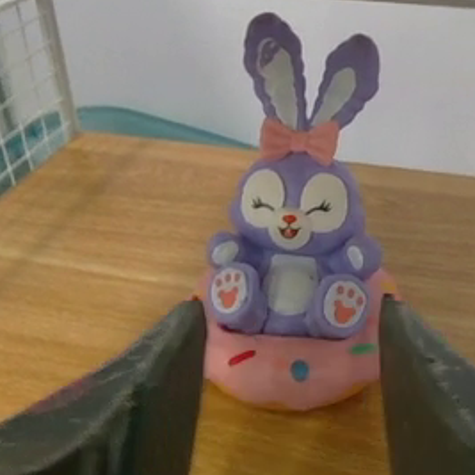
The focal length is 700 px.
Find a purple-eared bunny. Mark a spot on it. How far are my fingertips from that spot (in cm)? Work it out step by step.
Where the fingertips would meet: at (291, 316), depth ~ 14.9 cm
Purple-eared bunny: at (299, 255), depth ~ 19.0 cm
Ahead = object depth - fingertip depth = 19.0 - 14.9 = 4.1 cm
Right of the fingertips ~ 0.1 cm
Down from the fingertips ~ -1.1 cm
Total distance = sqrt(ahead**2 + right**2 + down**2) = sqrt(4.1**2 + 0.1**2 + (-1.1)**2) = 4.2 cm
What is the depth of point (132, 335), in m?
0.21
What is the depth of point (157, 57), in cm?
68.5
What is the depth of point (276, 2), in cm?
59.7
